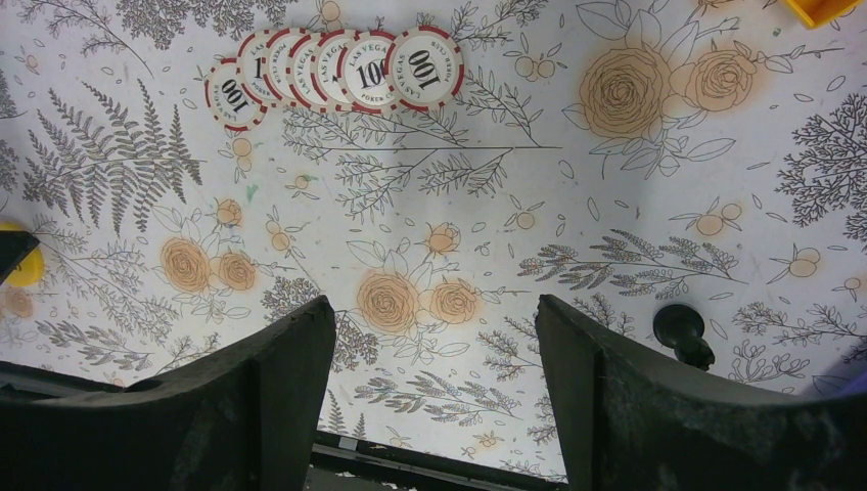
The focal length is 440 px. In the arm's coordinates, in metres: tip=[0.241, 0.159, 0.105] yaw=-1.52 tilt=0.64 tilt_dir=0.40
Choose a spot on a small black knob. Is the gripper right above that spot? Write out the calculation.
Small black knob: at (684, 331)
Where the gripper would land: (483, 232)
Offset right in the image ~ 0.104 m
Offset up in the image ~ -0.043 m
Image right, in the arm's axes = (cos(yaw), sin(yaw)) = (cos(-1.52), sin(-1.52)) = (0.051, -0.999)
Image up, in the arm's axes = (-sin(yaw), cos(yaw)) = (0.999, 0.051)
Move = offset right * image right + offset up * image up = 0.104 * (0.051, -0.999) + (-0.043) * (0.999, 0.051) = (-0.038, -0.106) m
Target = tip + move = (0.241, 0.159) + (-0.038, -0.106) = (0.203, 0.053) m
Distance to move = sqrt((-0.038)**2 + (-0.106)**2) = 0.113 m
Lined up (within 0.02 m)? 0.113 >= 0.02, so no
